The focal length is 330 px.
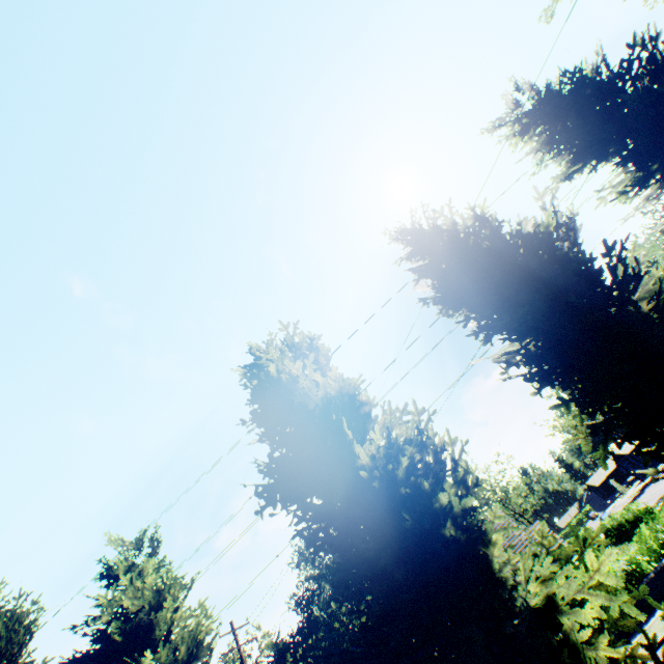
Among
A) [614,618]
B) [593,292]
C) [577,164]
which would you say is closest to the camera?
[614,618]

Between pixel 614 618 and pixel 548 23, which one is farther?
pixel 548 23

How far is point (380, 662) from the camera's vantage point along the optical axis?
440 cm

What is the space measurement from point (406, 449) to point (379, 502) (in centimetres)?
104

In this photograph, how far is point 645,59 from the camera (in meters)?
7.05

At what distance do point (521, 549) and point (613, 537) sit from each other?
1115 inches

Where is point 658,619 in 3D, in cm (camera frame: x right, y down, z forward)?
(1361, 1201, 1385)

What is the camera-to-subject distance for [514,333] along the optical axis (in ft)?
23.0

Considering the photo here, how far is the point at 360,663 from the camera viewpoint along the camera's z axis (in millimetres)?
4496

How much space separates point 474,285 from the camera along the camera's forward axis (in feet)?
24.3

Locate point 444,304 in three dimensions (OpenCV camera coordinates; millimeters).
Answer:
(2797, -683, 8250)

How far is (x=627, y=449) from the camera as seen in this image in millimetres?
70125

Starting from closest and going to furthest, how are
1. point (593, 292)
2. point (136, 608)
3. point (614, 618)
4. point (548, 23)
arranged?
point (614, 618), point (593, 292), point (136, 608), point (548, 23)

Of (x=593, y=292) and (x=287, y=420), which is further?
(x=287, y=420)

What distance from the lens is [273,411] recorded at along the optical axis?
7.74m

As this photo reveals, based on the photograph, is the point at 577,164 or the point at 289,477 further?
the point at 577,164

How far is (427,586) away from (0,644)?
1216cm

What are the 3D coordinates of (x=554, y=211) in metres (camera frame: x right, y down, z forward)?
(4.31, -2.34, 6.43)

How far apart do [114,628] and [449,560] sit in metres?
7.19

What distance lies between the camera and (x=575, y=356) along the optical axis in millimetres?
5672

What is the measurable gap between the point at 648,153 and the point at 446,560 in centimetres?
945

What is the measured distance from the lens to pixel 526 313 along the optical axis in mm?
6461

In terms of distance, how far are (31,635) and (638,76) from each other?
21.8 m
